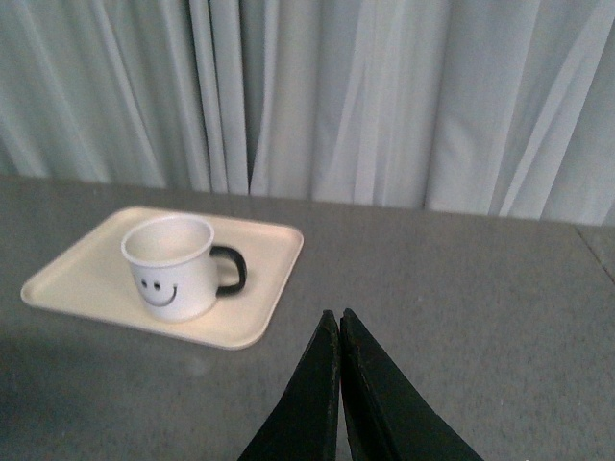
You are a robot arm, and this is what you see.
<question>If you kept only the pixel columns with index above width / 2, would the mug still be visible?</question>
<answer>no</answer>
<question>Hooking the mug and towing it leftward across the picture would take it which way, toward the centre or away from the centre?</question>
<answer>away from the centre</answer>
